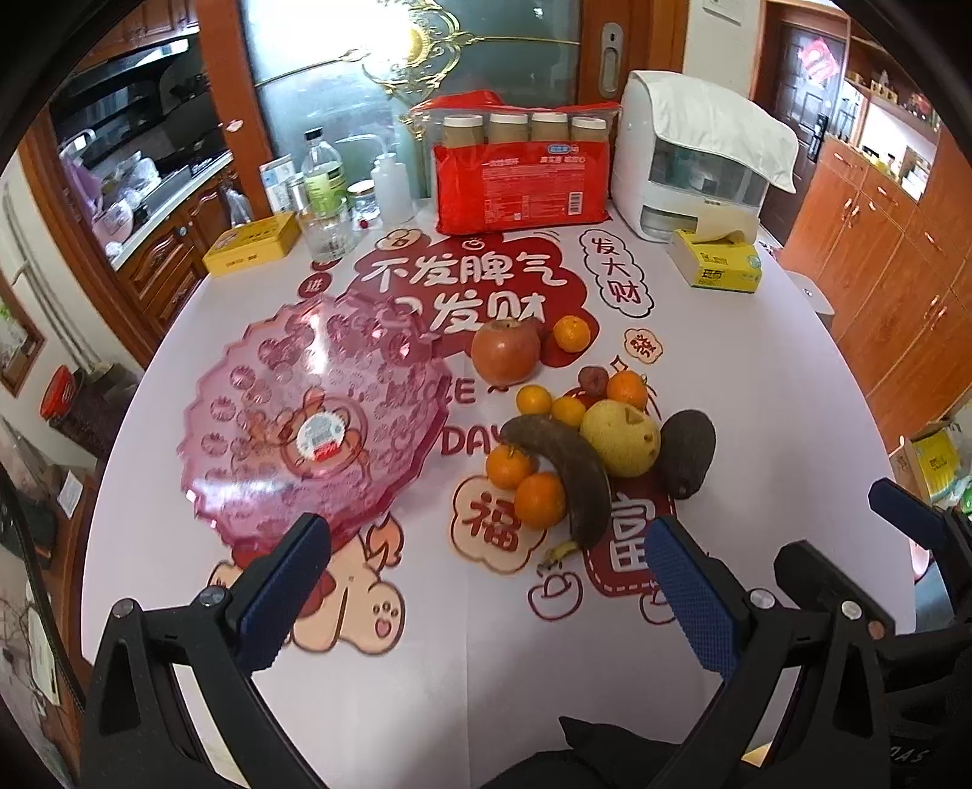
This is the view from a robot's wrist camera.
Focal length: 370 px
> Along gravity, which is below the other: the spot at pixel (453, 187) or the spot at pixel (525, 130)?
spot at pixel (453, 187)
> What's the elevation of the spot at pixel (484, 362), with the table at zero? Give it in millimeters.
35
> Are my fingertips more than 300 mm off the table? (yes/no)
no
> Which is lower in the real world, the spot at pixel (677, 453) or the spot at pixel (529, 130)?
spot at pixel (677, 453)
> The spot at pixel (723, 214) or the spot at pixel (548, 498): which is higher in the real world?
spot at pixel (723, 214)
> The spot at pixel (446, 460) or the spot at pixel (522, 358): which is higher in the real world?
spot at pixel (522, 358)
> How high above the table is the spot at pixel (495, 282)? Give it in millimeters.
0
